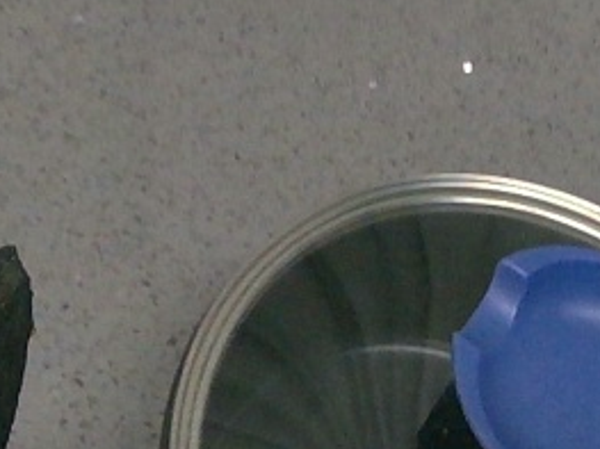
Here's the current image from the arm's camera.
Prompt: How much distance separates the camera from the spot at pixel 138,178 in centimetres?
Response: Roughly 36.7 centimetres.

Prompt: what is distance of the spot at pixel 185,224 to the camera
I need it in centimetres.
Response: Roughly 35.8 centimetres.

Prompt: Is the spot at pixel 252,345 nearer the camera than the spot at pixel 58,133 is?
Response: Yes.

